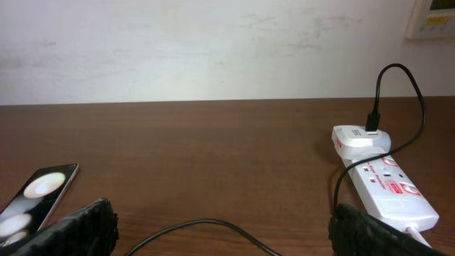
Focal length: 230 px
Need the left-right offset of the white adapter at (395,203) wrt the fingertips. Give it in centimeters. From here, 20 centimeters to the right.
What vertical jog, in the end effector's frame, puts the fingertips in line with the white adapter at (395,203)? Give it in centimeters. Move the gripper 12 centimeters down.
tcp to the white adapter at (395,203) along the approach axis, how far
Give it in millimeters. 136 millimeters or so.
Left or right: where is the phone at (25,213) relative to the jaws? Left, judging by the image.
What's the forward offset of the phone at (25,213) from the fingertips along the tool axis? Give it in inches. 6 inches.
